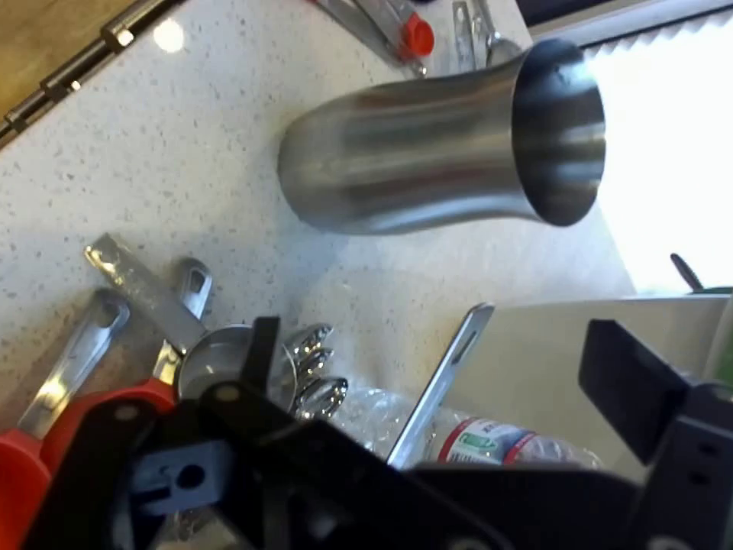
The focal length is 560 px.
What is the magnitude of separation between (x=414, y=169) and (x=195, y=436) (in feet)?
0.61

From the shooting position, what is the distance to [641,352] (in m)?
0.14

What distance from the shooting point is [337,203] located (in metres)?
0.30

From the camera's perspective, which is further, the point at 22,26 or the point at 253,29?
the point at 22,26

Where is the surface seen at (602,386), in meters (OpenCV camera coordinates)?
(0.062, 0.029, 0.153)

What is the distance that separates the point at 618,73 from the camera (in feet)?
4.55

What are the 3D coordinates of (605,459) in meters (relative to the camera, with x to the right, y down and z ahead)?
(0.131, 0.102, 0.319)

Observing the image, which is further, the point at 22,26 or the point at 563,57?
the point at 22,26

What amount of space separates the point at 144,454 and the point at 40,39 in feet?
3.75

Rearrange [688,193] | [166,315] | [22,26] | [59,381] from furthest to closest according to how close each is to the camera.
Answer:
[688,193], [22,26], [166,315], [59,381]

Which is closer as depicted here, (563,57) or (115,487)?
(115,487)

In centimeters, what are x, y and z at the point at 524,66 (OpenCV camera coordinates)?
(6.7, -8.9, 24.5)

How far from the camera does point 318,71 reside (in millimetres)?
346

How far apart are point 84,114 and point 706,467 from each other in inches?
10.46

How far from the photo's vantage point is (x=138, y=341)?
272mm

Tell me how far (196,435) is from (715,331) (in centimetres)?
30.4

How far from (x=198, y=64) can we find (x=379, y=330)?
0.676 feet

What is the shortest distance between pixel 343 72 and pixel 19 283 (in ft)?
0.75

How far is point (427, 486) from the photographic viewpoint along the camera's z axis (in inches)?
3.16

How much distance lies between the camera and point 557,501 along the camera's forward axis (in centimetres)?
9.0

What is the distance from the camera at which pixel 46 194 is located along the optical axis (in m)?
0.24

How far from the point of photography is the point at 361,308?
0.38 metres

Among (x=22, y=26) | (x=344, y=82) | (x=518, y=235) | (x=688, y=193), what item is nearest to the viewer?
(x=344, y=82)
